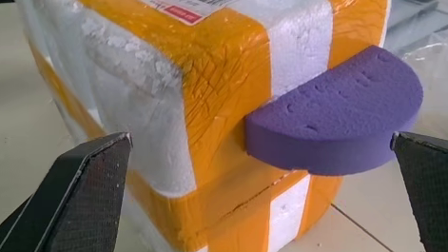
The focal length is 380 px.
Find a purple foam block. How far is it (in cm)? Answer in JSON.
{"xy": [330, 127], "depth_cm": 14.0}
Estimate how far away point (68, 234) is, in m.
0.063
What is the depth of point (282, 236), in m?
0.273
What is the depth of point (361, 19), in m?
0.164
